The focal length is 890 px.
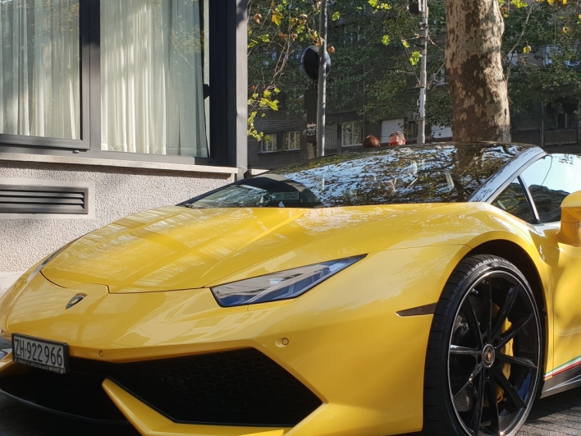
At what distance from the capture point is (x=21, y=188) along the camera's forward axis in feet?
25.7

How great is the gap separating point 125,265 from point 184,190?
19.6 ft

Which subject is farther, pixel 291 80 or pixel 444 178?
pixel 291 80

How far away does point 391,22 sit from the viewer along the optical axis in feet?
49.8

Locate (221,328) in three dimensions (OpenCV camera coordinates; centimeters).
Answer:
(-22, 35, 278)

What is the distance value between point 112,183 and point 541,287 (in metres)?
5.67

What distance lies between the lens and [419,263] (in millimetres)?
3110

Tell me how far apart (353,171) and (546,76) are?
29610 mm

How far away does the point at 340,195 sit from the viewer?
3.81 metres

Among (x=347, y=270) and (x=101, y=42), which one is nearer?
(x=347, y=270)

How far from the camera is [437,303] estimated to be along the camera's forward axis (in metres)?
3.09

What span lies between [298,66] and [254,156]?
15.9 metres

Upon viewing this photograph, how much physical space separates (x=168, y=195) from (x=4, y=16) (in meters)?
2.30

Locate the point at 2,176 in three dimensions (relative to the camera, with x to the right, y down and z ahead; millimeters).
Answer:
(-2505, -363, 7724)

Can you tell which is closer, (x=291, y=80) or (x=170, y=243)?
(x=170, y=243)

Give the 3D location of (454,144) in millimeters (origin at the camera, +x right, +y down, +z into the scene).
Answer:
(811, -361, 4398)

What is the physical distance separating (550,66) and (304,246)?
31.6 metres

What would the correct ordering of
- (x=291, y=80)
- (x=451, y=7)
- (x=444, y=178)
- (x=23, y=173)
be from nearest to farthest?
1. (x=444, y=178)
2. (x=23, y=173)
3. (x=451, y=7)
4. (x=291, y=80)

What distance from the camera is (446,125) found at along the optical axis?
35647 millimetres

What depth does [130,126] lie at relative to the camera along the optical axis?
360 inches

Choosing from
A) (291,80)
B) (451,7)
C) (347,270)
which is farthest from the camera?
(291,80)

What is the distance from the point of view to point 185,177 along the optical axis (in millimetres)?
9257

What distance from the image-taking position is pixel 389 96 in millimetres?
35051
